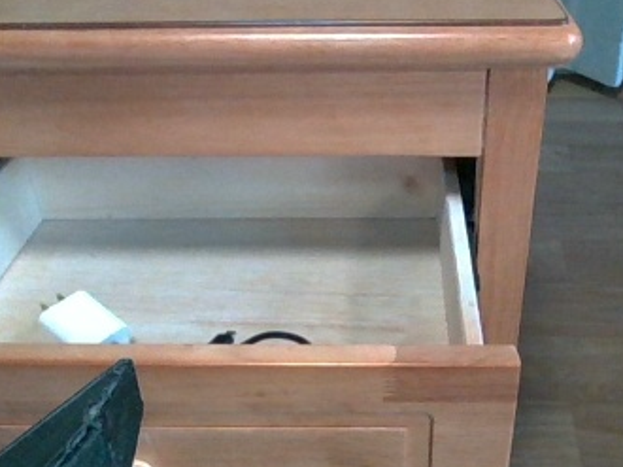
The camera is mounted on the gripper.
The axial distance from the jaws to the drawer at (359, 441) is 178 mm.
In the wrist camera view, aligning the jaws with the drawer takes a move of 16 mm to the left and 204 mm down.
